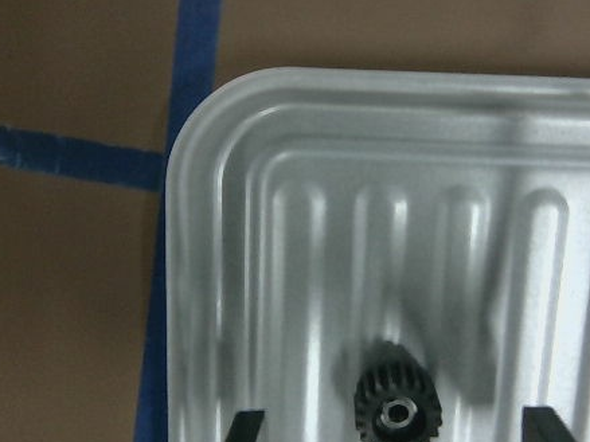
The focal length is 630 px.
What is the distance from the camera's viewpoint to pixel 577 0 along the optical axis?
141mm

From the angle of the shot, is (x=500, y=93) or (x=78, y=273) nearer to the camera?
(x=500, y=93)

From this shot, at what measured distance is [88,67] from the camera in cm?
15.5

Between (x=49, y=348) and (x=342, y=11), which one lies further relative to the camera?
(x=49, y=348)

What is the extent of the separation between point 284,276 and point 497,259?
0.177ft

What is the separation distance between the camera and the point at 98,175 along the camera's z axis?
0.526 ft

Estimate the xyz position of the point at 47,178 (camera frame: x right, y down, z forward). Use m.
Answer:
(-0.061, -0.011, 0.162)

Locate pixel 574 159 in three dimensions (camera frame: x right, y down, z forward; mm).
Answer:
(68, -15, 147)

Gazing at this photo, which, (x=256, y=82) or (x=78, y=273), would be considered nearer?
(x=256, y=82)

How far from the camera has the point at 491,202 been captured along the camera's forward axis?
151mm

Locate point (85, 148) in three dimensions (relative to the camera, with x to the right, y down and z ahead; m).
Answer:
(-0.052, -0.018, 0.159)

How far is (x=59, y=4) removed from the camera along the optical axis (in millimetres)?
153

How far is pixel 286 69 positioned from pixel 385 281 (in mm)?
58

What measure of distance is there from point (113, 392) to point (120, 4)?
10.0 centimetres

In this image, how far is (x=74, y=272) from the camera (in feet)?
0.544

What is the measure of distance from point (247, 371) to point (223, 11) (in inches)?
3.57

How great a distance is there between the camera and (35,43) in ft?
0.509

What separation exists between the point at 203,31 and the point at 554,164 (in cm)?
9.0

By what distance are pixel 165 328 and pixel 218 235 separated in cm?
3.0

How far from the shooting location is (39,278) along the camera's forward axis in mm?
167

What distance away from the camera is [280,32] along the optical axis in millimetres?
149
